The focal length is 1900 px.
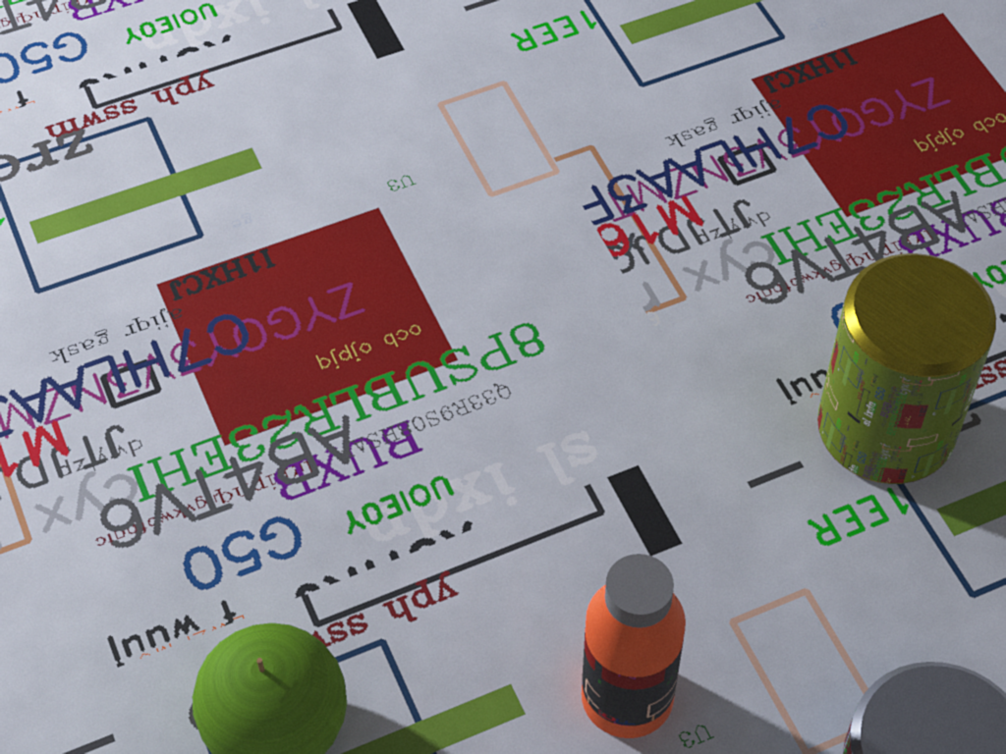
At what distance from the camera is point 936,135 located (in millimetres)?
1133

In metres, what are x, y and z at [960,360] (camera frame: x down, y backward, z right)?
(-0.008, -0.911, 0.219)

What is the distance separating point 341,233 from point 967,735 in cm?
45.1

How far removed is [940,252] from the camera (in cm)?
108.4

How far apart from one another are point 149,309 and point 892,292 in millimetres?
412

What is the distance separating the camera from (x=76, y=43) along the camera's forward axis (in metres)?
1.181

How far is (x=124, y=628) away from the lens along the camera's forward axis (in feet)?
3.139

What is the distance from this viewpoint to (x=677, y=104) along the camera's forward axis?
1148 millimetres

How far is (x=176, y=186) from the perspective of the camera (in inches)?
43.96

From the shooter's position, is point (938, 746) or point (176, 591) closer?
point (938, 746)

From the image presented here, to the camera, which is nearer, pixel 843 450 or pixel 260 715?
pixel 260 715

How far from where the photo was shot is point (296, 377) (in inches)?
40.97

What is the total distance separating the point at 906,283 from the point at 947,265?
0.024 metres

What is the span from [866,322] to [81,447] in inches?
16.46

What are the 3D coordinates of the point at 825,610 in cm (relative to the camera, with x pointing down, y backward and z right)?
(11.8, -95.9, 16.3)

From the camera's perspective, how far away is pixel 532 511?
3.257 feet

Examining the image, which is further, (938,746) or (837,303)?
(837,303)
